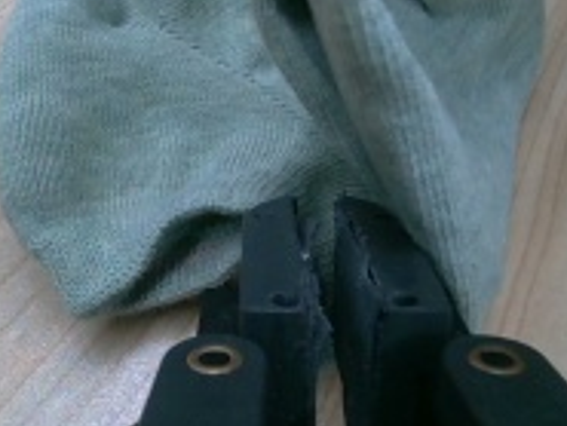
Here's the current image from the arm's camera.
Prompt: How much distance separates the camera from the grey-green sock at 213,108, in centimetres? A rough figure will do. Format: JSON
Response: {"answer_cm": 12}

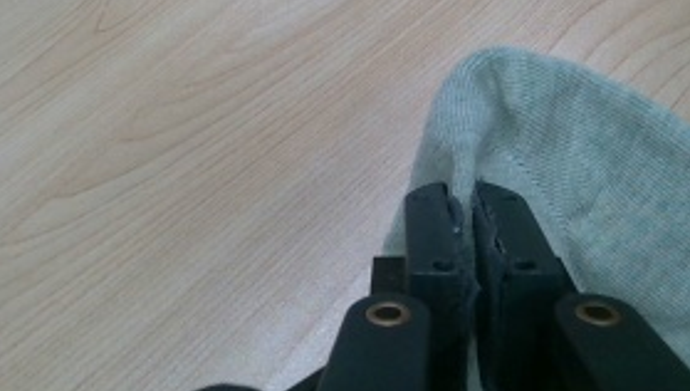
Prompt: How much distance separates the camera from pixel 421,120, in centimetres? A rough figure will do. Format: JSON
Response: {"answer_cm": 20}

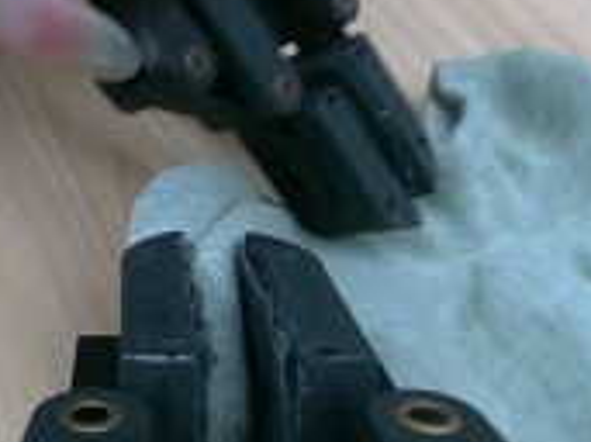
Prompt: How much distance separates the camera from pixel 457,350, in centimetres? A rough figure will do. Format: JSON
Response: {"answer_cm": 17}

